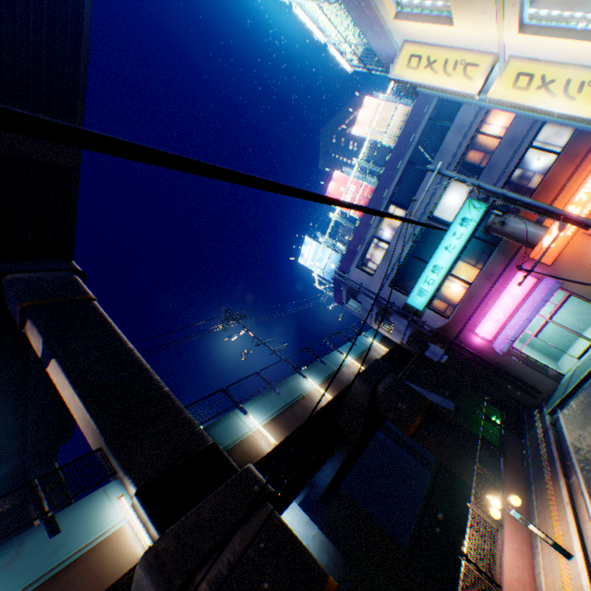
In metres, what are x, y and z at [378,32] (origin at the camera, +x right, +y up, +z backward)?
(2.37, 7.54, -8.48)

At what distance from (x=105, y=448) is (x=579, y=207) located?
80.7 ft

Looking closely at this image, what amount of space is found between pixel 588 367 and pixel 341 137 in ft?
238

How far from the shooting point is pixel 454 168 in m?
18.9

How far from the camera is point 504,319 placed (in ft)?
60.1

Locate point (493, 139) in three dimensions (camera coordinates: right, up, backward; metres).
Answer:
(12.04, 9.46, -17.97)

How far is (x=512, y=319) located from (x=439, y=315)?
4125 millimetres

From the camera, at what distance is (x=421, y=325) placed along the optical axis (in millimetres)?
20969

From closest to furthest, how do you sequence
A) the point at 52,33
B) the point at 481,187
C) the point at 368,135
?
the point at 481,187, the point at 52,33, the point at 368,135

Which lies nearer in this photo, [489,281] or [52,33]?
[52,33]

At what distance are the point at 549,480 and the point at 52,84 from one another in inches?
1116

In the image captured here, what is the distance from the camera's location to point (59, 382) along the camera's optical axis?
1230 cm

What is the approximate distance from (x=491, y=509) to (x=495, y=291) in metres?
12.7

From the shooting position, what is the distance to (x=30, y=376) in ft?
58.6

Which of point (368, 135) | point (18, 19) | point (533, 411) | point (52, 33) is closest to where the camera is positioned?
point (18, 19)

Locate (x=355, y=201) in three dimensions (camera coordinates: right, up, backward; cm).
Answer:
(505, 782, -2466)

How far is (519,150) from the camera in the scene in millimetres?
16859

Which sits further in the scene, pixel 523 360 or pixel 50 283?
pixel 523 360

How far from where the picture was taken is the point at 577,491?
10.8 meters

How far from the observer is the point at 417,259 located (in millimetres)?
20828

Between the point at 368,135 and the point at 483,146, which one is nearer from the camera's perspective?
the point at 483,146

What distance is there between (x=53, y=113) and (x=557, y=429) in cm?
2914

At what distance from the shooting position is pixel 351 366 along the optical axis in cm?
2134
